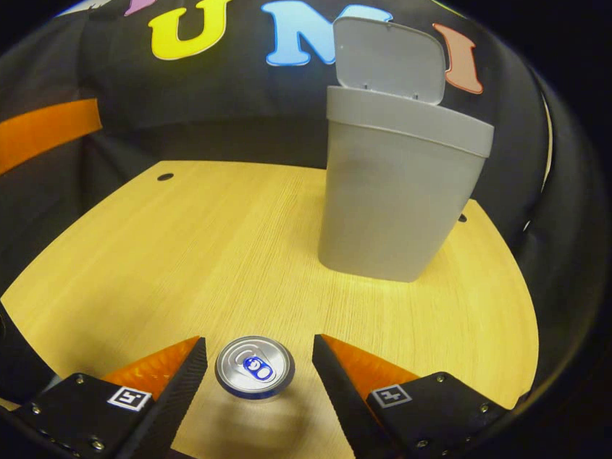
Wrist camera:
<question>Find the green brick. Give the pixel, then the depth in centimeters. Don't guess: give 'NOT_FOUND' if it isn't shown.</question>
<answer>NOT_FOUND</answer>
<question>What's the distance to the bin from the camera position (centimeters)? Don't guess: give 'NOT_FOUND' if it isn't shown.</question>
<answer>26.2</answer>
